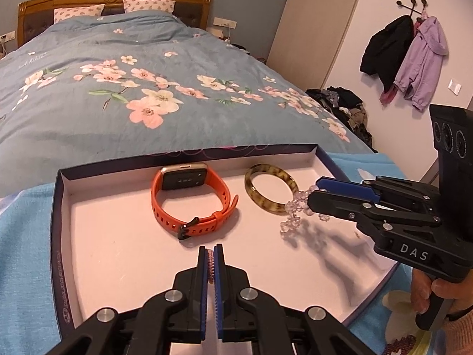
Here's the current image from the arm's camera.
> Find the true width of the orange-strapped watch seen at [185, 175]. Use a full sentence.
The span of the orange-strapped watch seen at [185, 175] from edge to edge is 2.6 inches.
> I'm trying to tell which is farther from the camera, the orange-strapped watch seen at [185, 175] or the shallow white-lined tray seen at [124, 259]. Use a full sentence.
Of the orange-strapped watch seen at [185, 175] and the shallow white-lined tray seen at [124, 259], the one sitting further away is the orange-strapped watch.
